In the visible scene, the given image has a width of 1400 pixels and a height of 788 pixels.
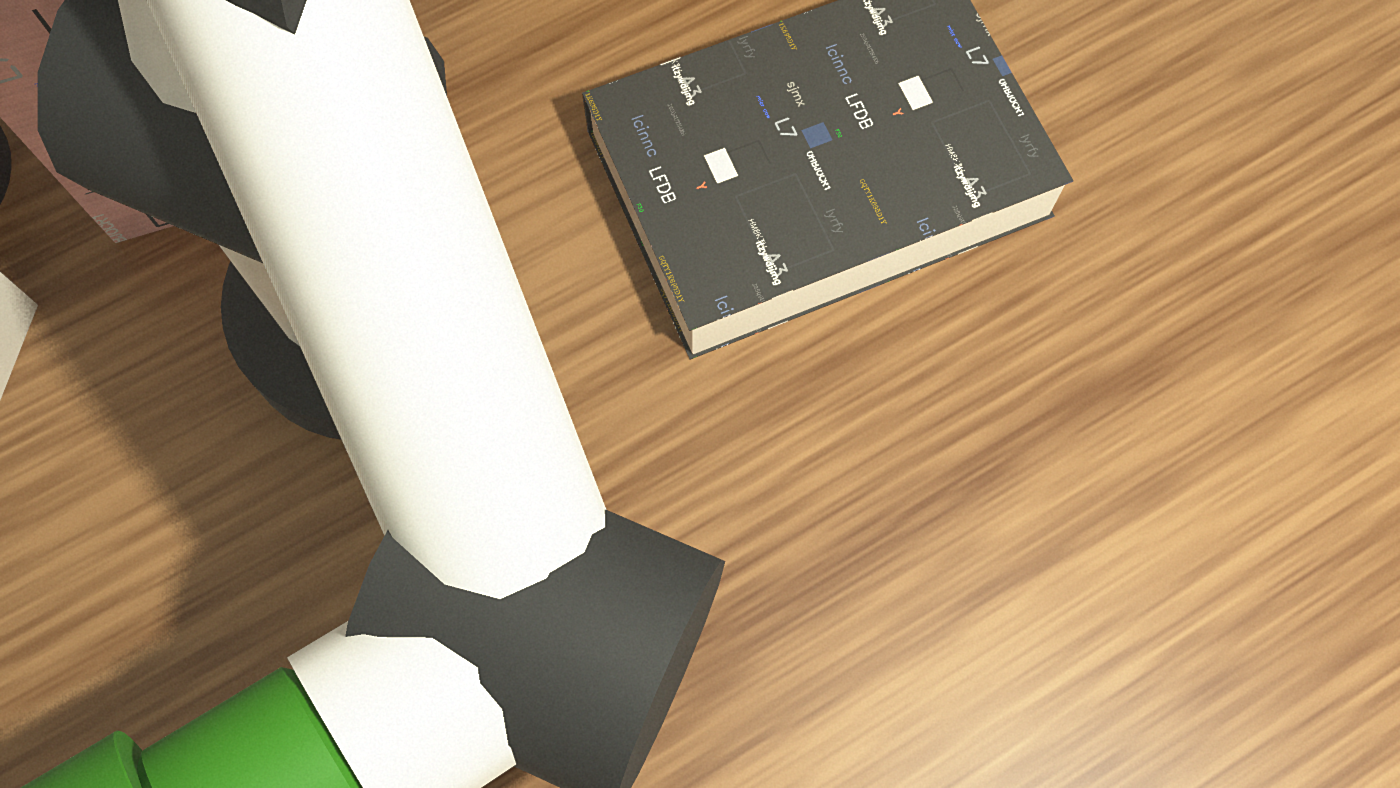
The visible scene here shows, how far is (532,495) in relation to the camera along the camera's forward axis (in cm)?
39.8

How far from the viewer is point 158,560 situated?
566mm

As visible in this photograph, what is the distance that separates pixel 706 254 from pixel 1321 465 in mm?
273

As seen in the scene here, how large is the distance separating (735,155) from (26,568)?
1.111ft

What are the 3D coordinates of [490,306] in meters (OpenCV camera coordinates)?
(-0.059, -0.025, 0.388)

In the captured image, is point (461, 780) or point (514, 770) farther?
point (514, 770)

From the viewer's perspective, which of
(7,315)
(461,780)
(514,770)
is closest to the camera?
(461,780)

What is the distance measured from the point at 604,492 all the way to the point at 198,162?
9.07 inches

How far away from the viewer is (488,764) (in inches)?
16.08

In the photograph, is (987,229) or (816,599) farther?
(987,229)

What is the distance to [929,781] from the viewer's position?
538 millimetres

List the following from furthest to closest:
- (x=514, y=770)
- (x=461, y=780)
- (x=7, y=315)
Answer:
(x=7, y=315)
(x=514, y=770)
(x=461, y=780)

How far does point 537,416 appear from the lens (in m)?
0.400

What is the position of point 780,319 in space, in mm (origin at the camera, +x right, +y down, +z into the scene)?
(35, -32, 600)

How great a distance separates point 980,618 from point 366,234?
0.308m

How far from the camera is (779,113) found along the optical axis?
1.959 ft

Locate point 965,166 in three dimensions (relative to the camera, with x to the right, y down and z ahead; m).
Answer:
(0.113, -0.097, 0.589)

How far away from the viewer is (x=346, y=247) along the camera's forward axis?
1.206ft

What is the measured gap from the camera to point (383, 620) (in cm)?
40.4

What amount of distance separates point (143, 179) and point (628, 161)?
22.5 centimetres

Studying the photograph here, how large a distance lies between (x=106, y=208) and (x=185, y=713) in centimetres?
21.4

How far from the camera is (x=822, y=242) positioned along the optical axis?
0.577 m
